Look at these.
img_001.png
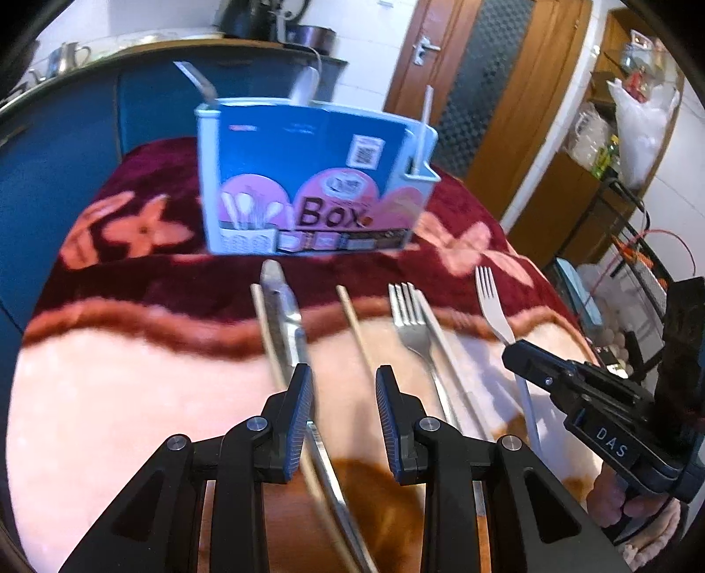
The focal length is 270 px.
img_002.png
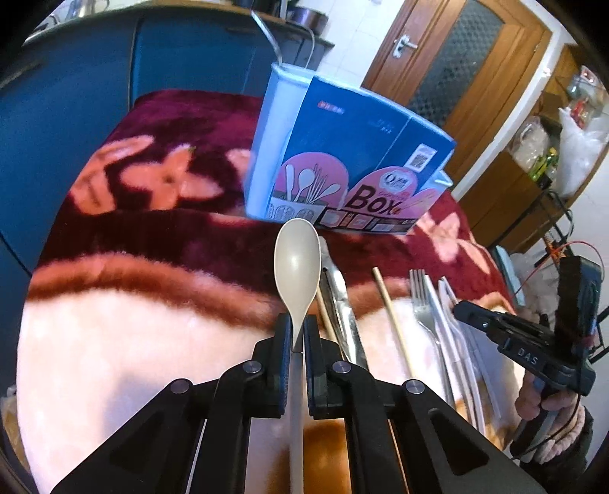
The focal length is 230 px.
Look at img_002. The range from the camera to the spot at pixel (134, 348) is 0.100 m.
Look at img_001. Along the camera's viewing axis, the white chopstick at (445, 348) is 0.180 m out.
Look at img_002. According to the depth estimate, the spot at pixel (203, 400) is 0.061 m from the camera.
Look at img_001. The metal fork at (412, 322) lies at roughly 0.190 m from the camera.
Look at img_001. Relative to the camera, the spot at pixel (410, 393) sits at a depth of 0.157 m.
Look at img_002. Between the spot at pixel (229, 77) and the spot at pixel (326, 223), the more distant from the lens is the spot at pixel (229, 77).
